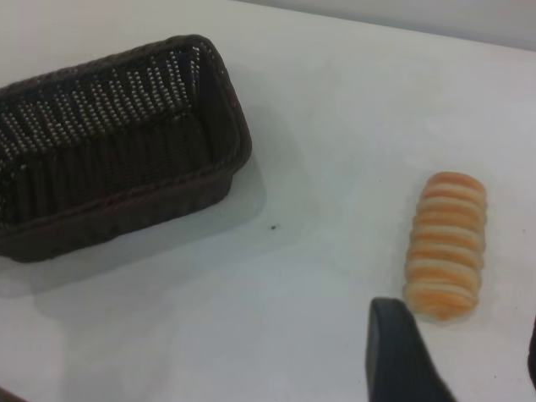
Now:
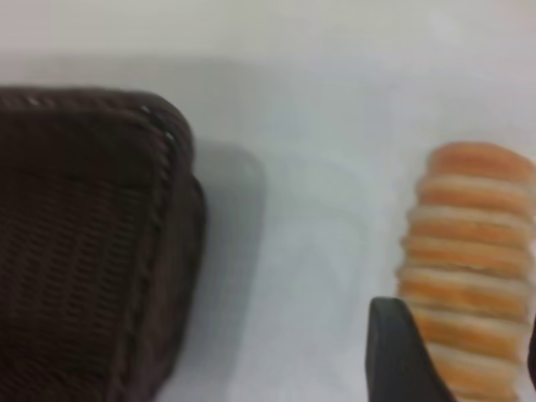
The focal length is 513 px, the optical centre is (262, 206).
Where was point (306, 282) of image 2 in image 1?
[351, 247]
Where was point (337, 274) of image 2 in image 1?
[370, 244]
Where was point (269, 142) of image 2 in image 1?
[330, 174]
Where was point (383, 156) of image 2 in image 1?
[399, 187]
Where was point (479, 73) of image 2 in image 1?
[452, 154]
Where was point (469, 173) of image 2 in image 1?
[452, 183]
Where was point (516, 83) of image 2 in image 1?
[472, 160]
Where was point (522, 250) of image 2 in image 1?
[478, 224]
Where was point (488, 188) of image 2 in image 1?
[462, 190]
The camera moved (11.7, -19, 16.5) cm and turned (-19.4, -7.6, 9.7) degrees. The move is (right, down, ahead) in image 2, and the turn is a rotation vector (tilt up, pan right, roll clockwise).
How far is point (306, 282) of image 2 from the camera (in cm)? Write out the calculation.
In image 1: (351, 247)
Lens distortion: small
Corrected for the turn = (351, 247) rotated by (19.4, 7.6, -9.7) degrees = (419, 46)
Disparity in y = 46 - 282 = -236 px
Pixels from centre = 46 - 206 = -160 px
Depth = (focal length * move down - pixels from centre * move ahead) / disparity = (513 * (-19) - (-160) * 16.5) / (-236) = (-9747 - (-2640)) / (-236) = -7107 / (-236) = 30.1 cm
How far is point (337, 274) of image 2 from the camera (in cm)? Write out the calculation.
In image 1: (370, 244)
Lens distortion: small
Corrected for the turn = (370, 244) rotated by (19.4, 7.6, -9.7) degrees = (440, 39)
Disparity in y = 39 - 274 = -235 px
Pixels from centre = 39 - 206 = -167 px
Depth = (focal length * move down - pixels from centre * move ahead) / disparity = (513 * (-19) - (-167) * 16.5) / (-235) = (-9747 - (-2755.5)) / (-235) = -6991.5 / (-235) = 29.8 cm
